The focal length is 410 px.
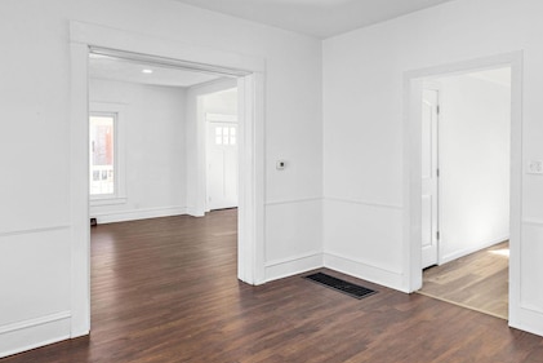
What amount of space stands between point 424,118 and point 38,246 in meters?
3.82

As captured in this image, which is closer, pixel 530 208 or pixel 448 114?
pixel 530 208

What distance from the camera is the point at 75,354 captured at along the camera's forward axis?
2866 millimetres

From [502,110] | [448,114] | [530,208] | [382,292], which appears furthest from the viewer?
[502,110]

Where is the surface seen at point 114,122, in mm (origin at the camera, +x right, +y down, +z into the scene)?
(-2995, -1146, 7814)

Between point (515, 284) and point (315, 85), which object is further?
point (315, 85)

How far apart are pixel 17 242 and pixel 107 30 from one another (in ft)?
5.48

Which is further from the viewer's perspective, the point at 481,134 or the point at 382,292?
the point at 481,134

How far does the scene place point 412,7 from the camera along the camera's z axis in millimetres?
3585

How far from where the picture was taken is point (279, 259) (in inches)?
174

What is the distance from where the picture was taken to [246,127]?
13.7ft

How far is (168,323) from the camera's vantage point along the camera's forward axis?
3.33 meters

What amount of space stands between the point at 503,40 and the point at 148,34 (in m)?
2.87

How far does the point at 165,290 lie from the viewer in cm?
409

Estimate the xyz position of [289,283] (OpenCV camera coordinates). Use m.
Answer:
(0.19, 1.04, 4.25)

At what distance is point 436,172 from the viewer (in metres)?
4.65

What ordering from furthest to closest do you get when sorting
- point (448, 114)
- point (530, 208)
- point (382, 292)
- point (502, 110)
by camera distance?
point (502, 110) → point (448, 114) → point (382, 292) → point (530, 208)

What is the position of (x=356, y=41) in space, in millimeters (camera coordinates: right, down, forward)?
(918, -1499, 4264)

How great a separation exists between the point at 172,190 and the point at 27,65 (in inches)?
228

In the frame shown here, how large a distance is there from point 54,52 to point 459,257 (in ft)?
15.8

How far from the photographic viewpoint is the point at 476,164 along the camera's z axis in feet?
17.2

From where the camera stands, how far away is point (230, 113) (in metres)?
9.37

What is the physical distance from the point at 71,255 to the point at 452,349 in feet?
9.22
